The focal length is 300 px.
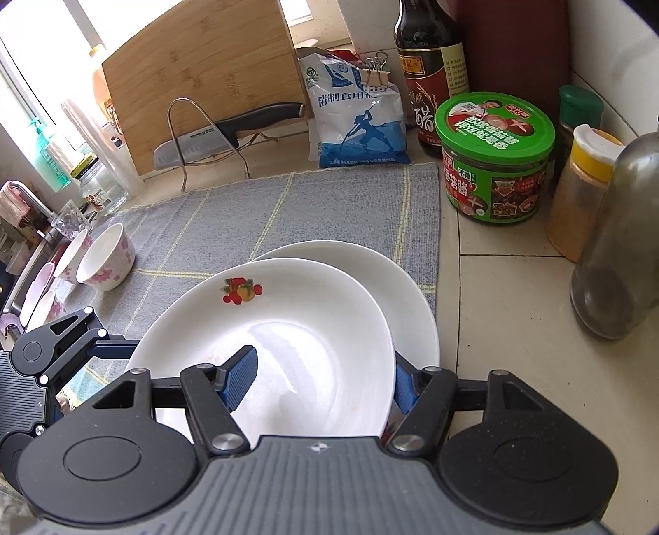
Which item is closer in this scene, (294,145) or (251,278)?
(251,278)

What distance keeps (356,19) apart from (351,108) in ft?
0.45

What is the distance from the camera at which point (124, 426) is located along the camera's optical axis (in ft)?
0.18

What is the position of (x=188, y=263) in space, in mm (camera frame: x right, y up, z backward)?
(-157, 23, -346)

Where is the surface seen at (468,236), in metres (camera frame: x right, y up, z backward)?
(0.125, 0.038, -0.235)

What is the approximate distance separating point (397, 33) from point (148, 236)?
437mm

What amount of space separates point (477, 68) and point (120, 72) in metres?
0.54

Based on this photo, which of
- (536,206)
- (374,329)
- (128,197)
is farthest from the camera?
(128,197)

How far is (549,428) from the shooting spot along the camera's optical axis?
5.0 cm

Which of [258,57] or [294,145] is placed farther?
[294,145]

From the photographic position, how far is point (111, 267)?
34.6cm

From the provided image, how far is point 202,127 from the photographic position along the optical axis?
39.0 centimetres

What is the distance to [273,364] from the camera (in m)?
0.17

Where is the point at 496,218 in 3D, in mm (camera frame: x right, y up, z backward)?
(147, 53, -222)

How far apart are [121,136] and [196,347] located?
0.62 meters

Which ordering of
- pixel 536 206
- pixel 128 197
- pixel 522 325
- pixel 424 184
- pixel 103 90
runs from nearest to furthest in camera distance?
pixel 522 325 → pixel 536 206 → pixel 424 184 → pixel 103 90 → pixel 128 197

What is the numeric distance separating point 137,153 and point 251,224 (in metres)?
0.33

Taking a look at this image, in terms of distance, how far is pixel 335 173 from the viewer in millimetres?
343

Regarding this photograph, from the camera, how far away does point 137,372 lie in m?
0.08

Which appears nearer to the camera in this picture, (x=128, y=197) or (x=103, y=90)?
(x=103, y=90)

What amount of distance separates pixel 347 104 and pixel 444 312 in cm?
25.1

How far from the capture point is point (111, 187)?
55.9cm

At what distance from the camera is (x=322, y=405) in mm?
149
